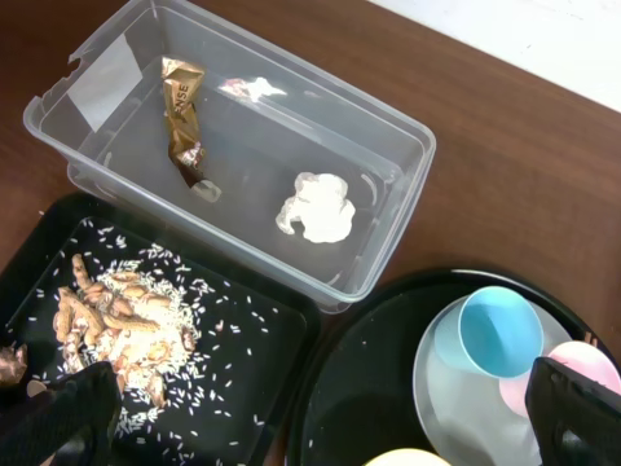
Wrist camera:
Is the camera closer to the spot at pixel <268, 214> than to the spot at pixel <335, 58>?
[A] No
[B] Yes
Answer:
B
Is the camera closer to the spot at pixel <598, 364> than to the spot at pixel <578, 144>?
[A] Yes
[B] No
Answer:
A
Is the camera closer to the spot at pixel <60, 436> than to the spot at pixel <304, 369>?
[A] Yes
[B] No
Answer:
A
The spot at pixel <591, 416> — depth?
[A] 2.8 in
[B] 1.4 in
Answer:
A
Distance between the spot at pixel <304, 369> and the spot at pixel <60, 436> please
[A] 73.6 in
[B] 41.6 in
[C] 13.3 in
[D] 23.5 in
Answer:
C
